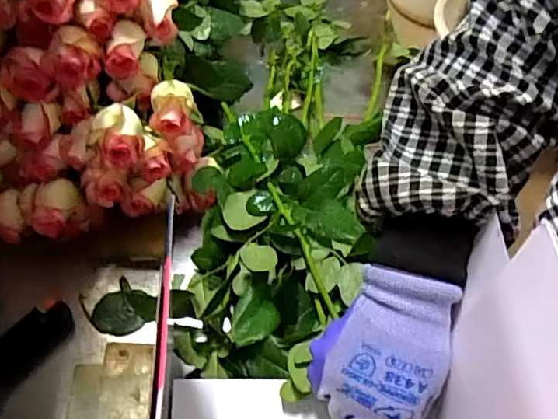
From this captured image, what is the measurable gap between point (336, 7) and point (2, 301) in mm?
702

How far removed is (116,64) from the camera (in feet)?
1.615

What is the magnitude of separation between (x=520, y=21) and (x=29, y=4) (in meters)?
0.381

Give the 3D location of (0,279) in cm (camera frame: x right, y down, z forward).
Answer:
(-28.4, 7.1, 51.8)

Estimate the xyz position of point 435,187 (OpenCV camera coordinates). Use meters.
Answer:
(0.090, -0.012, 0.329)

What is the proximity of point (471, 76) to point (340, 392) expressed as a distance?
0.217m

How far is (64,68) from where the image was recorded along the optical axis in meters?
0.470

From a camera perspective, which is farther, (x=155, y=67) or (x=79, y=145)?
(x=155, y=67)

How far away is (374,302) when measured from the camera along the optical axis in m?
0.355

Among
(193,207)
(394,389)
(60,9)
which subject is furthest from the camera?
(193,207)

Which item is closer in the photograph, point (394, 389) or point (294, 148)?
point (394, 389)

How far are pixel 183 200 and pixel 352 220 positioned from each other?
186mm

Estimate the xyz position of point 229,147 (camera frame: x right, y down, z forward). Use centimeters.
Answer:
(-5.8, -6.9, 59.9)

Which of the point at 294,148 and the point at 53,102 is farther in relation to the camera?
the point at 294,148

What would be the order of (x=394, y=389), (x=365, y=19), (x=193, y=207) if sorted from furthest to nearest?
(x=365, y=19) > (x=193, y=207) > (x=394, y=389)

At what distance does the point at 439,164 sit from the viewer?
357 mm

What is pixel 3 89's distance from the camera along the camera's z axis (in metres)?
0.471

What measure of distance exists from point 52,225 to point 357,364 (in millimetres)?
315

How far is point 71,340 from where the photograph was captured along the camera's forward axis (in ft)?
1.643

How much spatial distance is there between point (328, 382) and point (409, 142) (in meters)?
0.168

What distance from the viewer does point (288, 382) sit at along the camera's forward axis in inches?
16.18

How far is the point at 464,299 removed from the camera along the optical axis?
0.347m

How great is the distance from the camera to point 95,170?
498 mm
